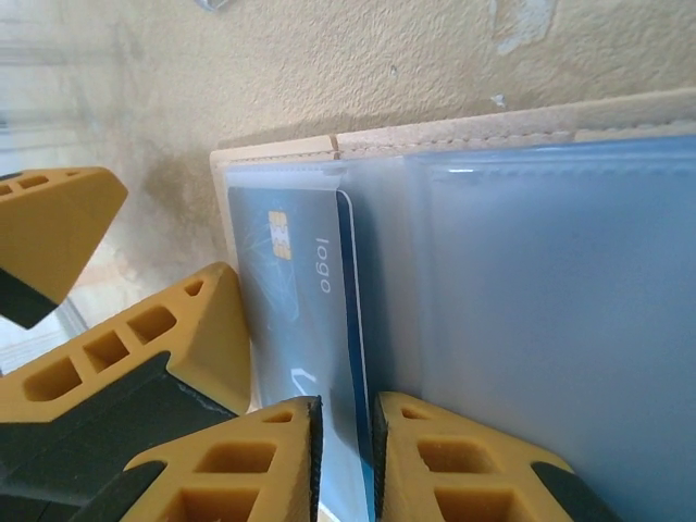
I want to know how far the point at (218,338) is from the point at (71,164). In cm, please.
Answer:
24.2 centimeters or so.
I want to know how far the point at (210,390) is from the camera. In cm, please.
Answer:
Depth: 10.5 centimeters.
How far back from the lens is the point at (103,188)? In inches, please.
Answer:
Estimated at 7.2 inches.
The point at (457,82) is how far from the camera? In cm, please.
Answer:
The depth is 6.6 centimeters.
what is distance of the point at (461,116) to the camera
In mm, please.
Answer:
It's roughly 67 millimeters from the lens.
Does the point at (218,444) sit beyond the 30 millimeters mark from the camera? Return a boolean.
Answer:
True
